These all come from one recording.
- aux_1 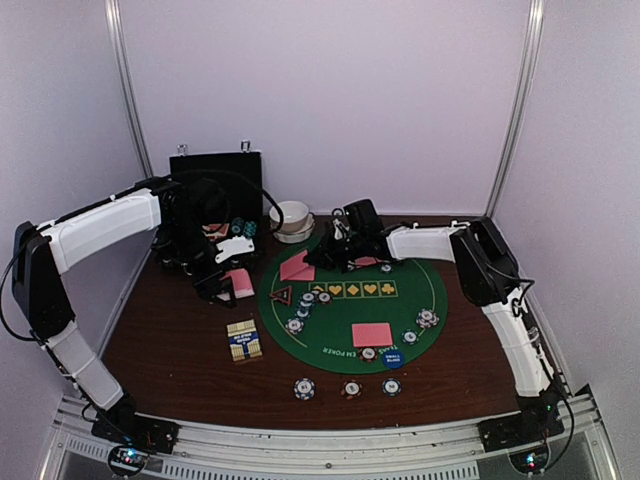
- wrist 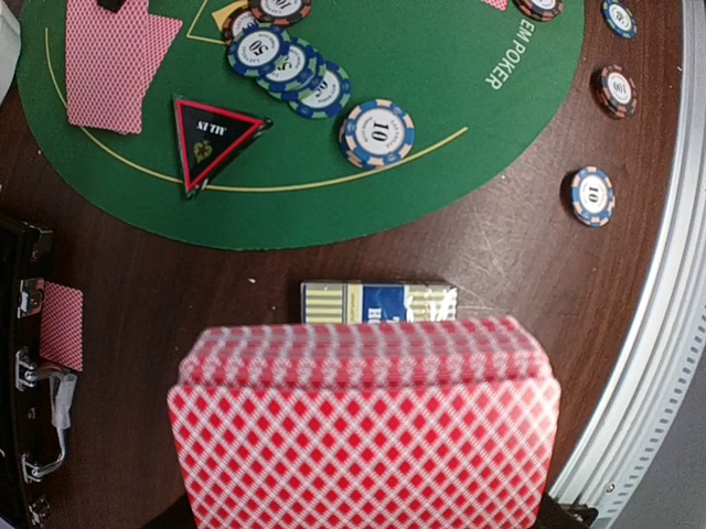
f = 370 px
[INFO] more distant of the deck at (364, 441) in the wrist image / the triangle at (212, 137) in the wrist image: The triangle.
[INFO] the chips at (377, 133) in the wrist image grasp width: 4.3 cm.
